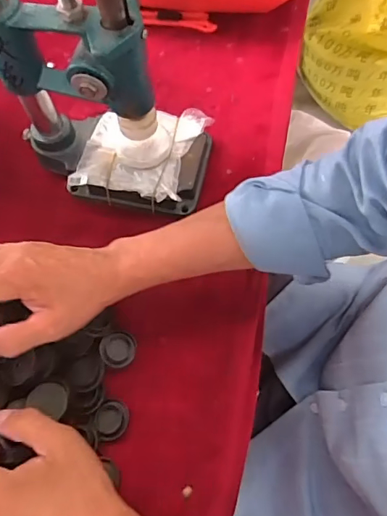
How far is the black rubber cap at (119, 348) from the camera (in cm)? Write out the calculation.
Edges: (117, 331), (117, 370)
Physical size ~ 3.7 cm
Size in the image = 370 - 331 = 39 px
Focal length ~ 450 px
Depth = focal length * physical size / size in the image = 450 * 3.7 / 39 = 42.7 cm
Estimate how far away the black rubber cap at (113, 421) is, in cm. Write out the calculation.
Edges: (111, 400), (111, 442)
Physical size ~ 3.8 cm
Size in the image = 442 - 400 = 42 px
Depth = focal length * physical size / size in the image = 450 * 3.8 / 42 = 40.7 cm
